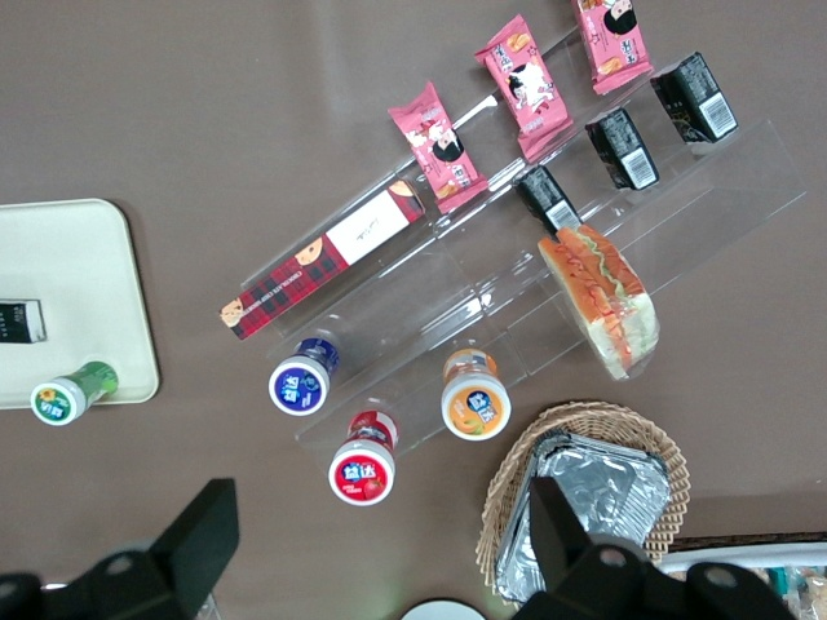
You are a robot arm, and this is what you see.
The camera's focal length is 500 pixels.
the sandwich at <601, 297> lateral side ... right
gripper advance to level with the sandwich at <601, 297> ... 8 in
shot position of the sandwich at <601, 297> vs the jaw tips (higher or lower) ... higher
